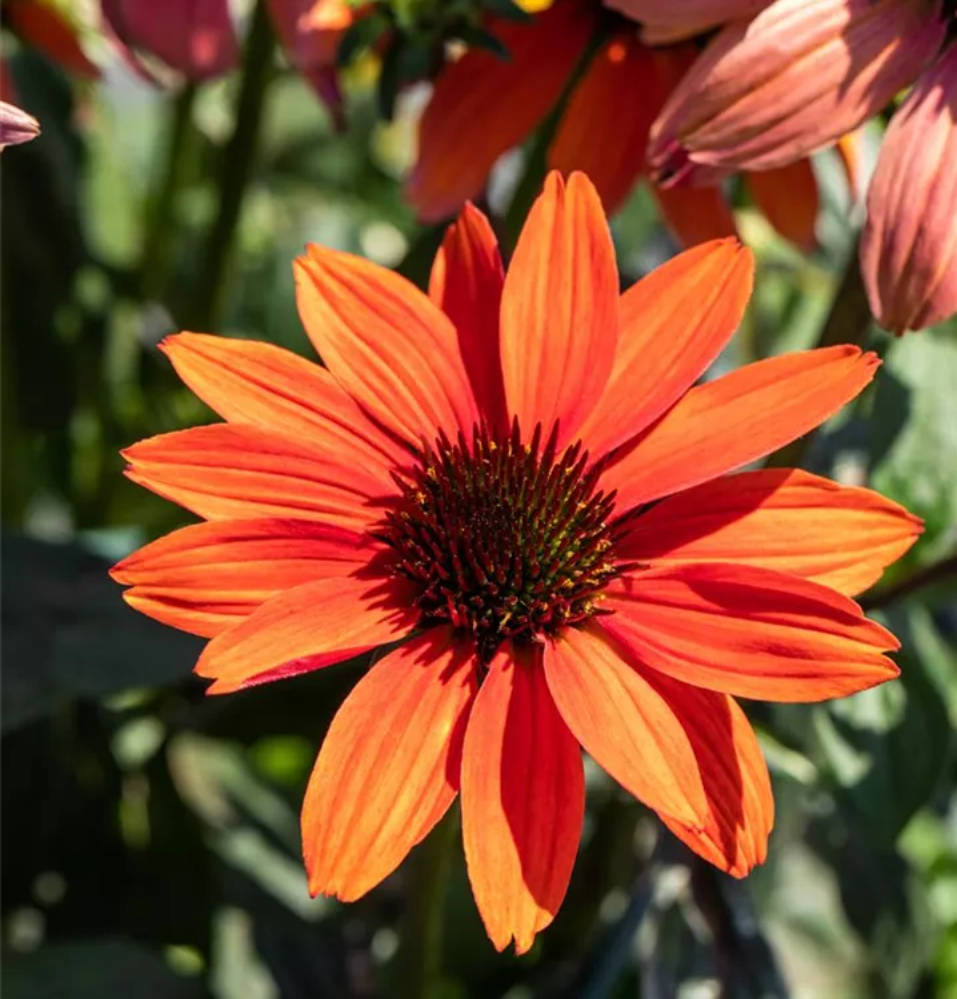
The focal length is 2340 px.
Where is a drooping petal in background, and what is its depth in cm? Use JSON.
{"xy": [788, 200], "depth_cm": 33.3}
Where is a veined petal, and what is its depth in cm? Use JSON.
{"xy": [520, 801], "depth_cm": 25.4}
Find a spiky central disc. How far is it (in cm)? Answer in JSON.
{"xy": [503, 537], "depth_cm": 28.4}
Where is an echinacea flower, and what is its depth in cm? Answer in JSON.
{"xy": [520, 548], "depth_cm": 28.4}
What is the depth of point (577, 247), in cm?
27.2
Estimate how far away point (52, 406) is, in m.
0.42
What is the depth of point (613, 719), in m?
0.26
